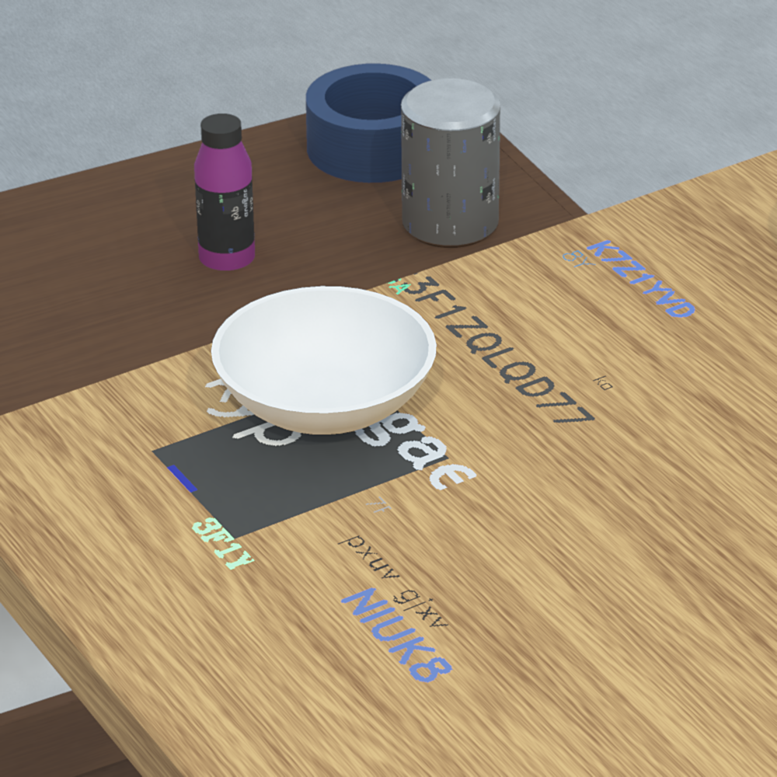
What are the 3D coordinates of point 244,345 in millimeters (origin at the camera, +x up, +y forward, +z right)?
(18, 1254, -59)

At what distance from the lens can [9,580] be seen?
3.841 feet

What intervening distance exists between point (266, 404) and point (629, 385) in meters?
0.157

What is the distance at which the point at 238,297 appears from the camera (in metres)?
2.280

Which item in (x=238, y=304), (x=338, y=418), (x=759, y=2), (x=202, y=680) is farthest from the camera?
(x=759, y=2)

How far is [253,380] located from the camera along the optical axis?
1.249 m

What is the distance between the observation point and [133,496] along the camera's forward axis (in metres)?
1.198

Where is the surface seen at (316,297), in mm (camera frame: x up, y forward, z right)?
(38, 1269, -30)

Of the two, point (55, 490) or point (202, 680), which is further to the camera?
point (55, 490)

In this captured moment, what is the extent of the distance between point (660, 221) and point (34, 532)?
0.340 metres

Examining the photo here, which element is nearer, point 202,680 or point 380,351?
point 202,680

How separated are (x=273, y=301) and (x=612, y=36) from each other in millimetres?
2265

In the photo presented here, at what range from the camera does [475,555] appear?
1166 millimetres

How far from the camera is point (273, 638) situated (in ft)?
3.696

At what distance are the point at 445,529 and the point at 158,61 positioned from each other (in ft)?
7.597

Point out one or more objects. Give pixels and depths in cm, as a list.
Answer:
- bowl (324, 357): 126.7 cm

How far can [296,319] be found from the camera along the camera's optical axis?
126.8cm

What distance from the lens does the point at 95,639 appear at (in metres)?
1.127
